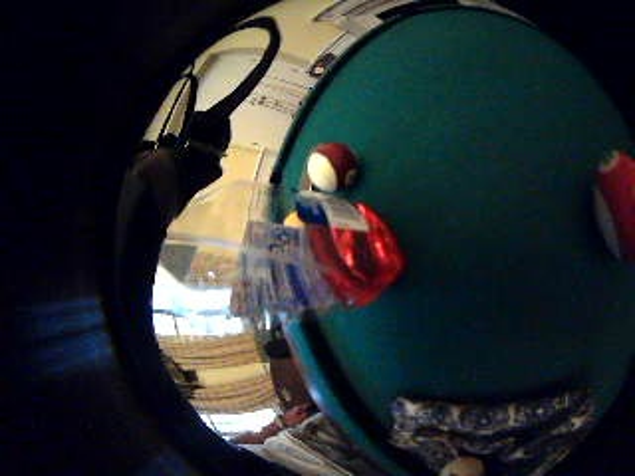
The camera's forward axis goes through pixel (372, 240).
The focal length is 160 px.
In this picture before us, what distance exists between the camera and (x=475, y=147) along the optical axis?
0.102 m

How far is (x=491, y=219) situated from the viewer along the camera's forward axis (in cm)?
9.7

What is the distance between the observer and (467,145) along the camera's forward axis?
0.350ft

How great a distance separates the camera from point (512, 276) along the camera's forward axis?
82 mm

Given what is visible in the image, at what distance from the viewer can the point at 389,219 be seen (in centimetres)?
16.3

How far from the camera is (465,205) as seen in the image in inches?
4.36

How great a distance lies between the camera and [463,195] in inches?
4.39

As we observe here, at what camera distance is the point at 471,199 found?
10.8 cm
